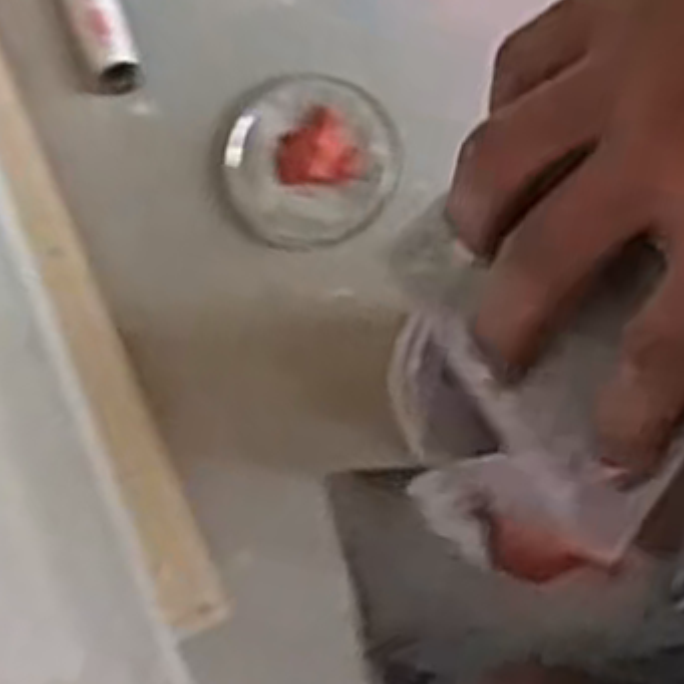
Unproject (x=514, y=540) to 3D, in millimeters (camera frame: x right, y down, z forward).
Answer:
(49, 56, 442)

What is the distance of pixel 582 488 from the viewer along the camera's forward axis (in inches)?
16.33

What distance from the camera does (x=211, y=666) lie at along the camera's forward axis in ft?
4.396

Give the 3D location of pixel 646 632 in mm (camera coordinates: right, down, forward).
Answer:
(85, 81, 437)

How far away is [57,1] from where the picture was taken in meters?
1.381

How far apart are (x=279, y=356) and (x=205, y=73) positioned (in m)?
0.260

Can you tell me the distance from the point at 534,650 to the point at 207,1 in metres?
1.028

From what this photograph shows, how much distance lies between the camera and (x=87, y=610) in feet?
3.127

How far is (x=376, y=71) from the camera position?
1.354 m

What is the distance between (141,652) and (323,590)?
40.3cm

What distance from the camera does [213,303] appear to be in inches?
51.74

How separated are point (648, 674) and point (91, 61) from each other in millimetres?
1041

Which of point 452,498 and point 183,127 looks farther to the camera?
point 183,127

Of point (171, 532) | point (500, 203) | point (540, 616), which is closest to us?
point (500, 203)

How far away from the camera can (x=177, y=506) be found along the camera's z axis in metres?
1.246

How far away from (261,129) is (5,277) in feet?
1.274

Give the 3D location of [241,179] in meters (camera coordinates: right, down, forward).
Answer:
(-0.086, -0.141, 1.343)

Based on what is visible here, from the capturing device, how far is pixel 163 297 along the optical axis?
131.1cm

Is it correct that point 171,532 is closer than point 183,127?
Yes

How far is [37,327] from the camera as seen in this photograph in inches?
40.12

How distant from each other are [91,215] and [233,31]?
20.6 centimetres

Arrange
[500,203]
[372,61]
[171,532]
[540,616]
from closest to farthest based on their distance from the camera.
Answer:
[500,203] → [540,616] → [171,532] → [372,61]
